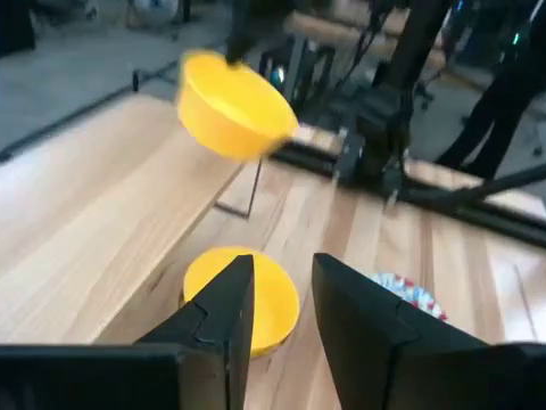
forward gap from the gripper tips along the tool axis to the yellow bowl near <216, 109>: 23.0 cm
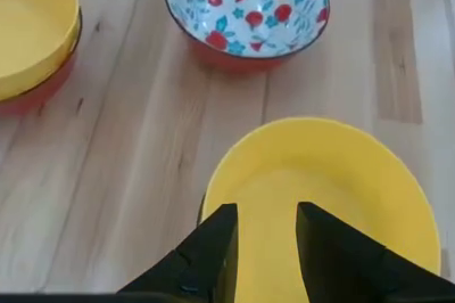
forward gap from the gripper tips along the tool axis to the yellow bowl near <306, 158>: 11.1 cm
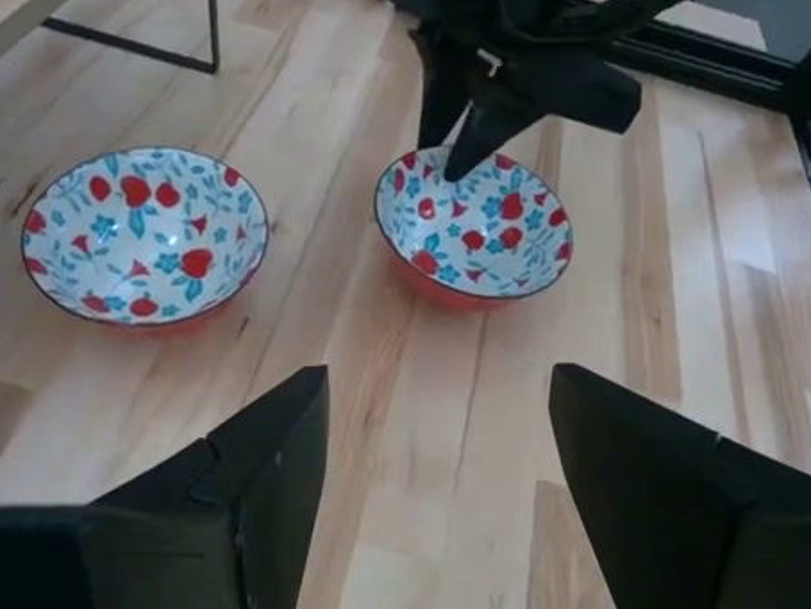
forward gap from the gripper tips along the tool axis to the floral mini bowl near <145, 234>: 23.8 cm
